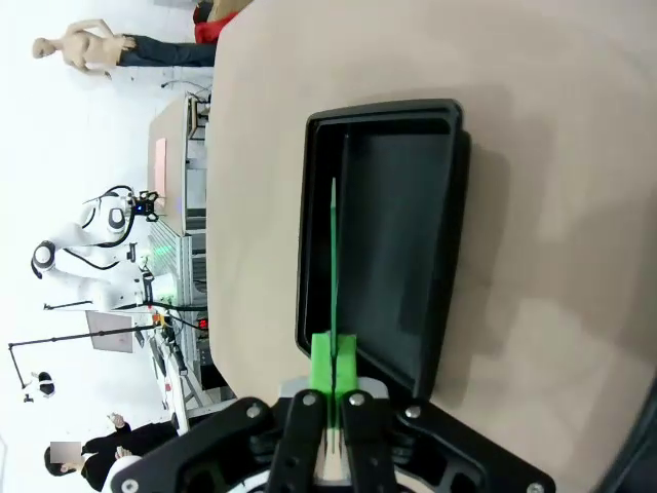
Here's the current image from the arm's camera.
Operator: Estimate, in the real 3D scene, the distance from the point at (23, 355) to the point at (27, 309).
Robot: approximately 0.381 metres
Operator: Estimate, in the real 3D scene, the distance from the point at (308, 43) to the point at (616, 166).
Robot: approximately 0.289 metres
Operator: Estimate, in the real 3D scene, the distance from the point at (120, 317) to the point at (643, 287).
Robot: approximately 2.669 metres
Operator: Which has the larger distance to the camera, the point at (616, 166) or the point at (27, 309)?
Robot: the point at (27, 309)
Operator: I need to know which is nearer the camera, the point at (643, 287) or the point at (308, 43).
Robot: the point at (643, 287)
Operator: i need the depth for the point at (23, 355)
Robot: approximately 2.137 metres
